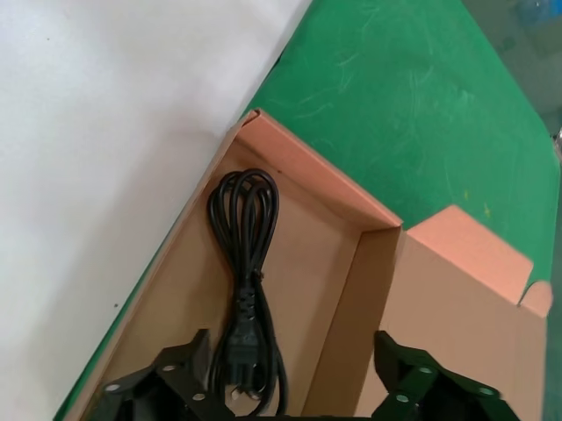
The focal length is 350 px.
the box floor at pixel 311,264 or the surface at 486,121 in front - The box floor at pixel 311,264.
